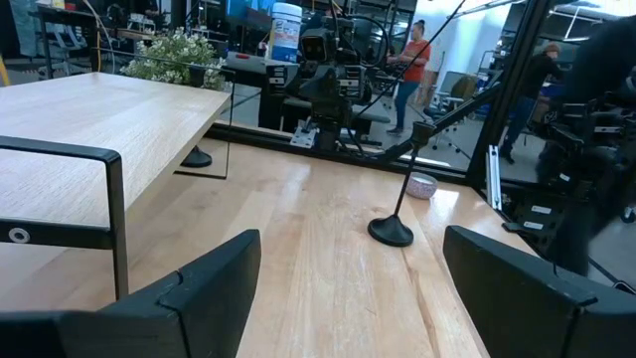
Looking at the gripper, is the black frame rail @ column 27, row 232 off to its left or its right? Answer in JSON.
Answer: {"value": "left"}
Tell me the distance between the camera and the black frame rail @ column 27, row 232. In centimetres, please. Roughly is fine. Answer in JSON.
Answer: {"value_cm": 13}
